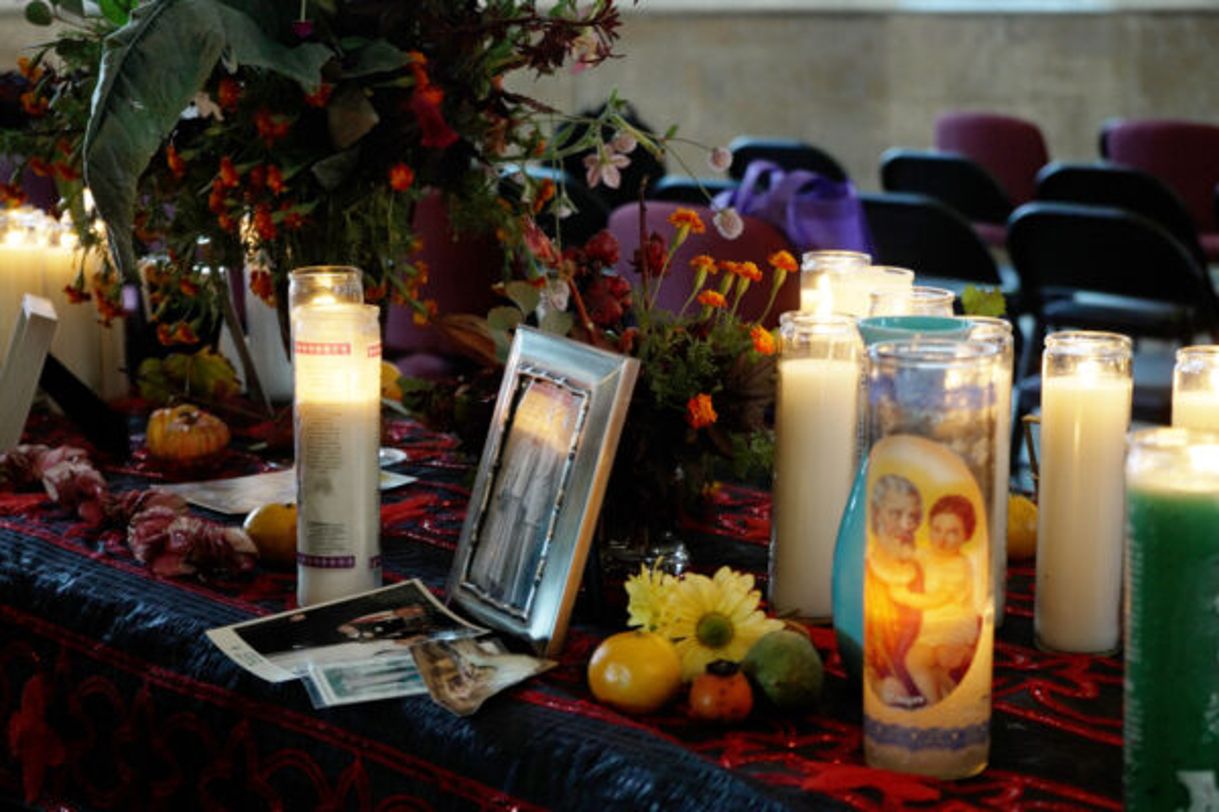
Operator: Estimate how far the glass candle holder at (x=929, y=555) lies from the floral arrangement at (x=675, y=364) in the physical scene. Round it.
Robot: About 0.3 m.
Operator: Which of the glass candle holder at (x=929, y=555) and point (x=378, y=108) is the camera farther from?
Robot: Point (x=378, y=108) is the farther one.
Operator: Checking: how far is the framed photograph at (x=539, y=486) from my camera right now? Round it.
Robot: I'd estimate 1.6 m.
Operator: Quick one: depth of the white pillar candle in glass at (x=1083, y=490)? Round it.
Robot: 1.6 m, roughly.
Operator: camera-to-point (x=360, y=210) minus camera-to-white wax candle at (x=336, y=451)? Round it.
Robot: Point (x=360, y=210) is farther by 0.3 m.
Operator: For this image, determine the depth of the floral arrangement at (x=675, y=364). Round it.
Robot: It's 1.7 m away.
